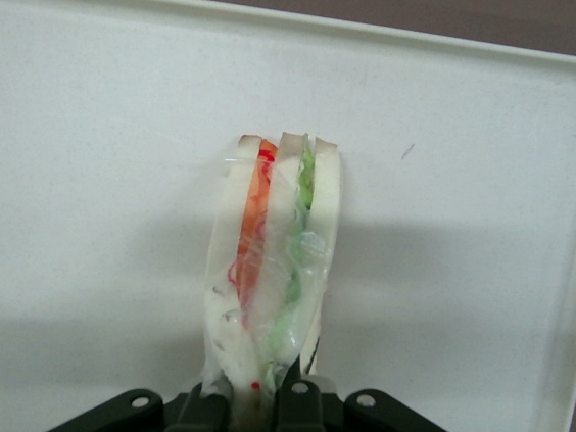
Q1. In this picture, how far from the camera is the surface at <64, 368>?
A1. approx. 20.8 centimetres

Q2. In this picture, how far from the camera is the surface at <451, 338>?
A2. approx. 22.1 centimetres

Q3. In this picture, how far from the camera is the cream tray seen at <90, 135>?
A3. approx. 19.6 centimetres

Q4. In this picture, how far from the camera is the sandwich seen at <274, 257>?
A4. approx. 14.0 centimetres

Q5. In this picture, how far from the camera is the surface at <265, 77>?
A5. approx. 19.9 centimetres

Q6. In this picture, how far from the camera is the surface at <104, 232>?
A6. approx. 20.2 centimetres

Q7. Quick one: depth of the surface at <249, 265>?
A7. approx. 13.8 centimetres

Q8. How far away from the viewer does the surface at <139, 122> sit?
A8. approx. 19.7 centimetres

